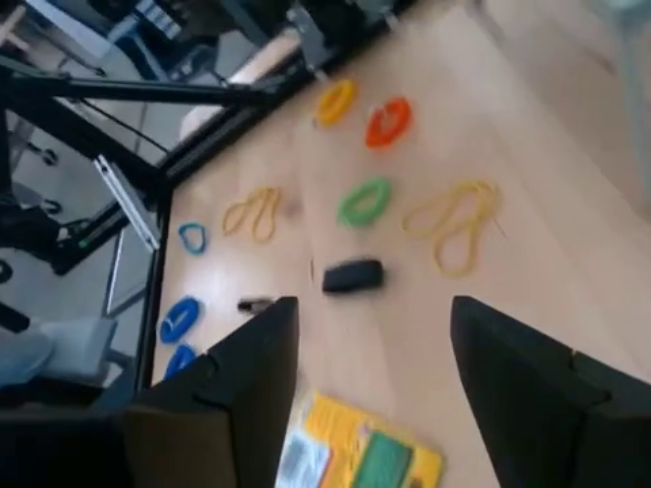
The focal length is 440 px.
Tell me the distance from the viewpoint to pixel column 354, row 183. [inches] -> 17.0
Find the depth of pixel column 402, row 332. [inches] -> 12.7
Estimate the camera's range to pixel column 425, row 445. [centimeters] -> 27.5
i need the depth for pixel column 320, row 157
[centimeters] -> 48.7
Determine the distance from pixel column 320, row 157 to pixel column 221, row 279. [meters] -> 0.173
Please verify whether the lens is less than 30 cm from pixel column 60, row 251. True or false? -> false
